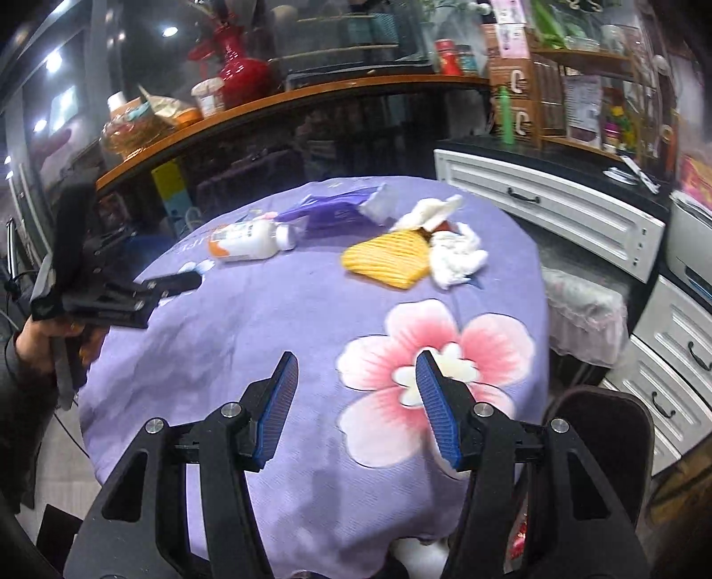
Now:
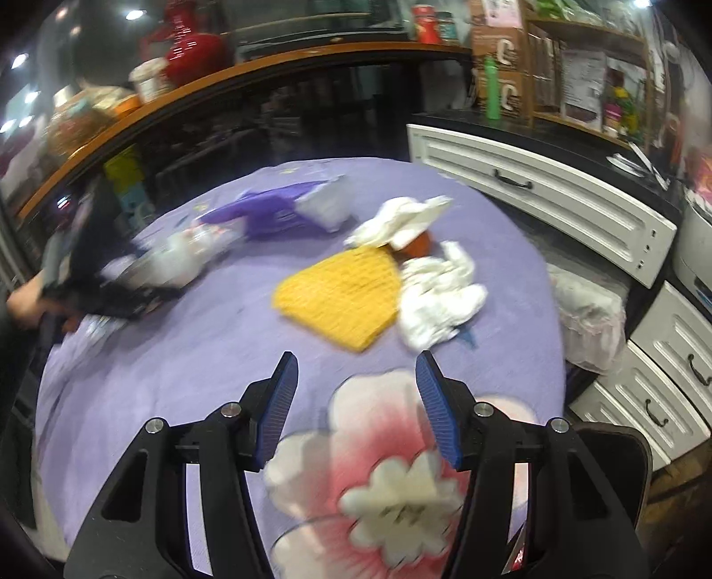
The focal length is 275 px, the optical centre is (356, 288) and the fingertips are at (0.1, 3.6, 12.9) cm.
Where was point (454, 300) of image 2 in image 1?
[466, 258]
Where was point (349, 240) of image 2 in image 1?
[394, 227]
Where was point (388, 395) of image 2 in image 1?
[424, 313]
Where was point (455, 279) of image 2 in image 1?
[467, 246]
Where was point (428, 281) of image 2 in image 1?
[448, 245]
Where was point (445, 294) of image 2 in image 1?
[460, 254]
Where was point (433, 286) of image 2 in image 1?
[451, 248]
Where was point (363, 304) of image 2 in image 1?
[405, 263]
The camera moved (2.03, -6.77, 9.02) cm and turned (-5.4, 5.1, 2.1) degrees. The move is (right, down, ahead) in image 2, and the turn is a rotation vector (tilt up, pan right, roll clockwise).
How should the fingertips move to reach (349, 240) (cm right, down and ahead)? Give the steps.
Same point in image 1: (394, 227)
Lens distortion: small
Corrected for the turn = (394, 227) rotated by (5.4, -5.1, -2.1) degrees = (367, 199)
Disparity in y = 199 - 240 = -41 px
Pixels from centre = 199 - 288 = -89 px
Depth = (focal length * move down - pixels from centre * move ahead) / disparity = (275 * (-6.77) - (-89) * 9.02) / (-41) = (-1861.75 - (-802.78)) / (-41) = -1058.97 / (-41) = 25.8 cm
Right of the camera = (x - centre x) * depth / focal length = (349 - 356) * 25.8 / 275 = -0.7 cm
Down from the camera = (y - centre y) * depth / focal length = (240 - 288) * 25.8 / 275 = -4.5 cm
From the fingertips = (right, down, depth) - fingertips = (-0.7, -4.5, 25.8) - (0.1, 3.6, 12.9) = (-0.8, -8.1, 12.9) cm
Between the fingers? no
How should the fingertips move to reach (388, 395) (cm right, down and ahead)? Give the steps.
Same point in image 1: (424, 313)
Lens distortion: small
Corrected for the turn = (424, 313) rotated by (5.4, -5.1, -2.1) degrees = (399, 285)
Disparity in y = 285 - 395 = -110 px
Pixels from centre = 285 - 288 = -3 px
Depth = (focal length * move down - pixels from centre * move ahead) / disparity = (275 * (-6.77) - (-3) * 9.02) / (-110) = (-1861.75 - (-27.06)) / (-110) = -1834.69 / (-110) = 16.7 cm
Right of the camera ≈ 2.1 cm
Down from the camera ≈ 6.9 cm
From the fingertips = (right, down, depth) - fingertips = (2.1, 6.9, 16.7) - (0.1, 3.6, 12.9) = (2.0, 3.3, 3.8) cm
Between the fingers? no
